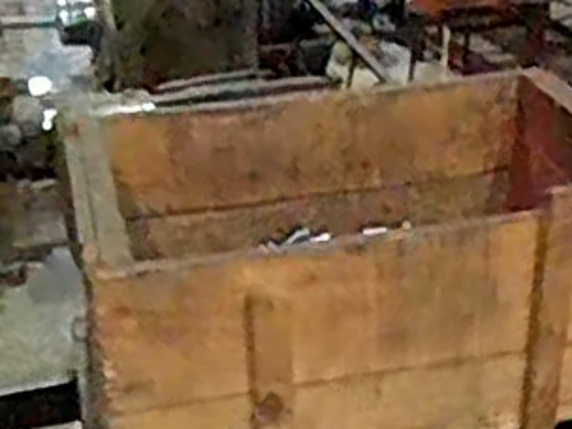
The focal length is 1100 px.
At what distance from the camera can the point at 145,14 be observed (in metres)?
1.364

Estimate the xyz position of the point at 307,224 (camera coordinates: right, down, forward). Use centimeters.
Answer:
(1.7, 0.8, 84.2)

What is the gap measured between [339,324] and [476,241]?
91 mm

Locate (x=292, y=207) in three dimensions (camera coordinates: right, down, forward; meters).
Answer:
(0.005, -0.005, 0.837)

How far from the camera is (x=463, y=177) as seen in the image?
87.5cm

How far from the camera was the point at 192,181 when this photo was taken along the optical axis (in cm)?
80.8

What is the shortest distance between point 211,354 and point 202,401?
0.031m

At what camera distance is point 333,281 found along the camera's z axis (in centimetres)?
60.8

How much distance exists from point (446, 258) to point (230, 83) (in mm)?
573

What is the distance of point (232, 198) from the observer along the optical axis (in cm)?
82.3

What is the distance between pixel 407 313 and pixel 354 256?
0.050 meters

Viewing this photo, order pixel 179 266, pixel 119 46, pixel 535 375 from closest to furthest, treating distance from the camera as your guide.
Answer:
pixel 179 266 → pixel 535 375 → pixel 119 46

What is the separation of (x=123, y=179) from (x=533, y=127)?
316 mm

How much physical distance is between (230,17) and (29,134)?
0.916 ft

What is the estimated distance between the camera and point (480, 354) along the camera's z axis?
2.132 ft

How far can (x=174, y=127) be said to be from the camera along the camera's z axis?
791 mm

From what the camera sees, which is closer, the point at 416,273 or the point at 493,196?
the point at 416,273

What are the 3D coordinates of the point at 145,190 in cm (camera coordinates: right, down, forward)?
(-10.0, -1.6, 80.0)

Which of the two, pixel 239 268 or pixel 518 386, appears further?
pixel 518 386

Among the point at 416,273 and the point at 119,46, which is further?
the point at 119,46

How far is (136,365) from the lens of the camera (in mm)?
597

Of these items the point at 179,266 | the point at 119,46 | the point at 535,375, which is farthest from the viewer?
the point at 119,46

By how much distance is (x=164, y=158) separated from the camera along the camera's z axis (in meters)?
0.796
